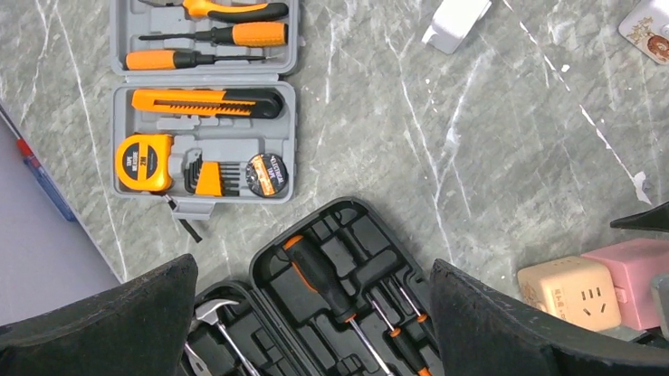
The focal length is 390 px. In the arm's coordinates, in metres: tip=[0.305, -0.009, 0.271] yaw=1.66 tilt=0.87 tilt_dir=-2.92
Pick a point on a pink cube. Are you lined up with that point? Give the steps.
Pink cube: pixel (637, 259)
Where the gripper would land if lowered vertically: (361, 231)
Offset right in the picture ≈ 0.227 m
Offset up in the picture ≈ -0.017 m
Picture right, in the arm's axes = (cos(yaw), sin(yaw)) = (cos(1.66), sin(1.66)) = (-0.089, 0.996)
Picture up, in the arm's axes = (-sin(yaw), cos(yaw)) = (-0.996, -0.089)
Move = offset right * picture right + offset up * picture up = 0.227 * (-0.089, 0.996) + (-0.017) * (-0.996, -0.089) = (-0.003, 0.228) m
Target = tip + move = (0.305, -0.009) + (-0.003, 0.228) = (0.302, 0.219) m
Distance to move = sqrt((-0.003)^2 + 0.228^2) = 0.228 m
Lined up (within 0.02 m)? 0.228 >= 0.02, so no
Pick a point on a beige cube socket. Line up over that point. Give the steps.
Beige cube socket: pixel (568, 288)
Where the gripper would land if lowered vertically: (361, 231)
Offset right in the picture ≈ 0.177 m
Offset up in the picture ≈ -0.044 m
Picture right, in the arm's axes = (cos(yaw), sin(yaw)) = (cos(1.66), sin(1.66)) = (-0.089, 0.996)
Picture up, in the arm's axes = (-sin(yaw), cos(yaw)) = (-0.996, -0.089)
Move = offset right * picture right + offset up * picture up = 0.177 * (-0.089, 0.996) + (-0.044) * (-0.996, -0.089) = (0.028, 0.180) m
Target = tip + move = (0.305, -0.009) + (0.028, 0.180) = (0.333, 0.171) m
Distance to move = sqrt(0.028^2 + 0.180^2) = 0.182 m
Lined up already (within 0.02 m)? 0.182 >= 0.02, so no
